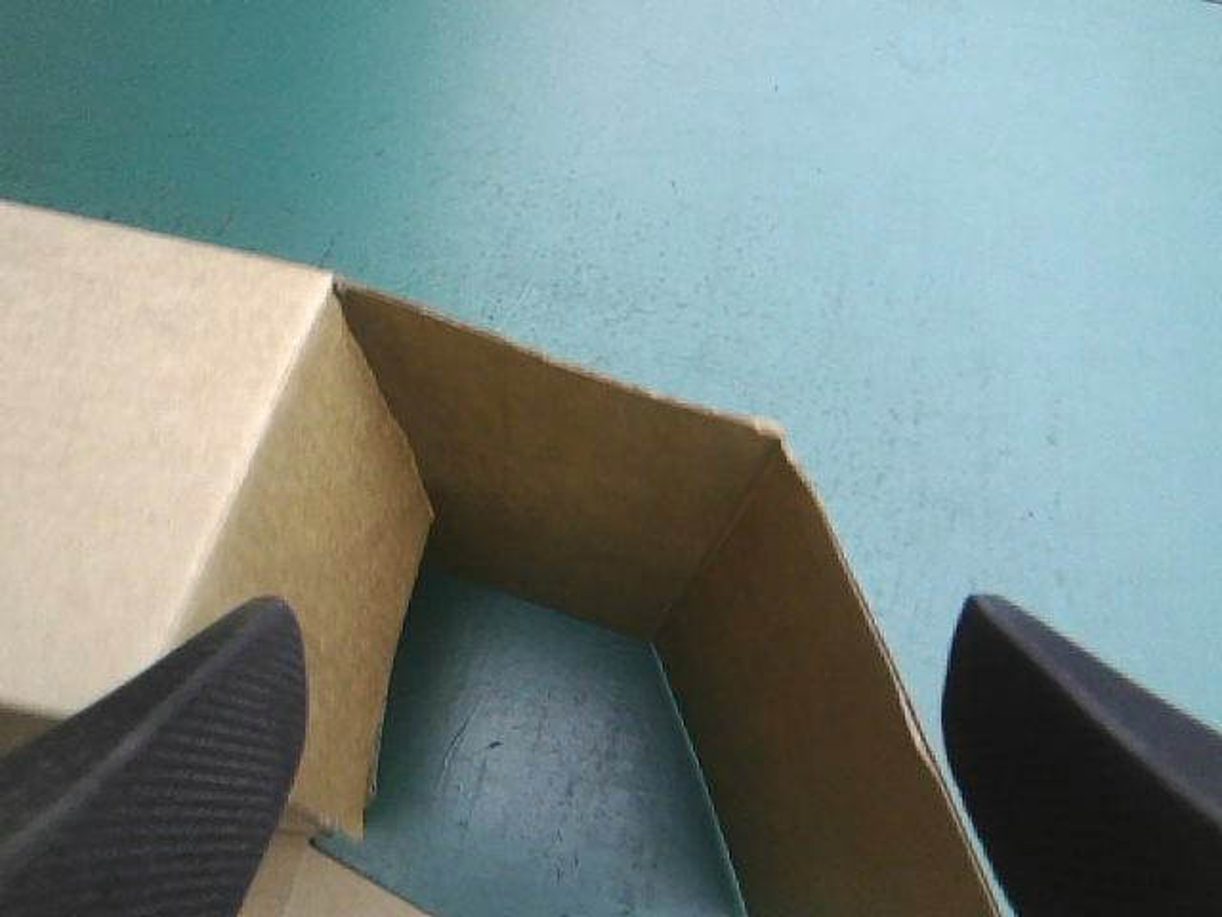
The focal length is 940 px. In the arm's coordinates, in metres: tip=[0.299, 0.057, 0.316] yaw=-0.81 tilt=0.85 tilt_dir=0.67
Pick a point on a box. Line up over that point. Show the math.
Box: pixel (642, 514)
Going straight down, the gripper lands at: (540, 818)
Error right in the image: about 0.020 m
Error up in the image: about 0.069 m
Image right, in the arm's axes = (cos(yaw), sin(yaw)) = (cos(-0.81), sin(-0.81)) = (0.689, -0.724)
Image up, in the arm's axes = (-sin(yaw), cos(yaw)) = (0.724, 0.689)
Move = error right * image right + error up * image up = 0.020 * (0.689, -0.724) + 0.069 * (0.724, 0.689) = (0.064, 0.033) m
Target = tip + move = (0.299, 0.057) + (0.064, 0.033) = (0.363, 0.090) m
Length of the move = sqrt(0.064^2 + 0.033^2) = 0.072 m
Lined up before the move (within 0.02 m)? 0.072 >= 0.02, so no
